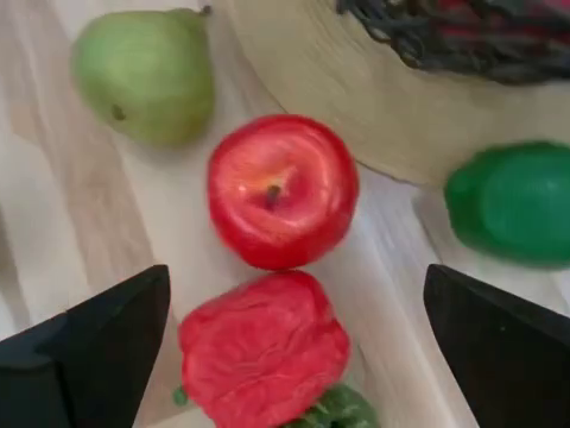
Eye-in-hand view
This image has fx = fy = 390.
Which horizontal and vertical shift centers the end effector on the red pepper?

0.4 inches left / 2.4 inches down

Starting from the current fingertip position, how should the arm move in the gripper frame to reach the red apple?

0.0 inches left / 0.2 inches up / 2.9 inches forward

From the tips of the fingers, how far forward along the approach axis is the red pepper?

1.8 inches

